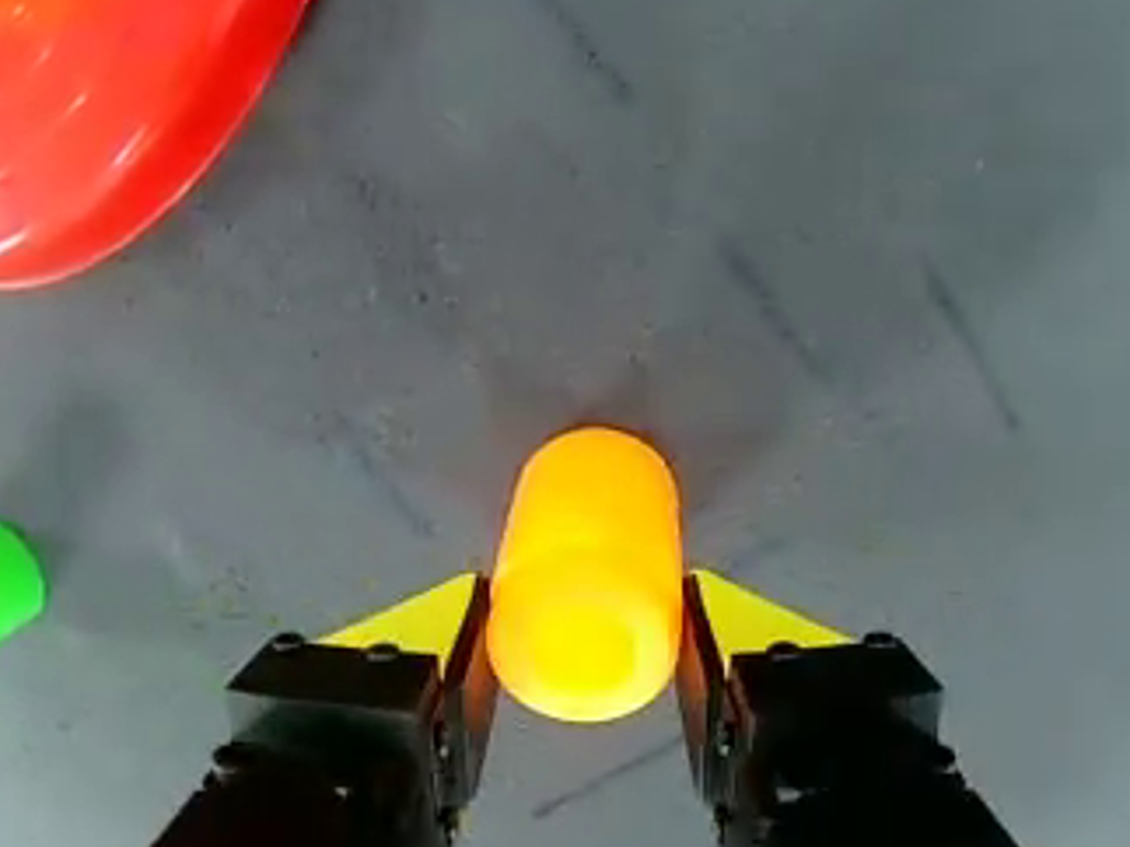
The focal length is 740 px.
To fit around the orange cylinder seen at (589, 582), the fingers should spread 25 millimeters.
Along the camera's viewing axis, the orange cylinder seen at (589, 582) is 91 millimeters out.
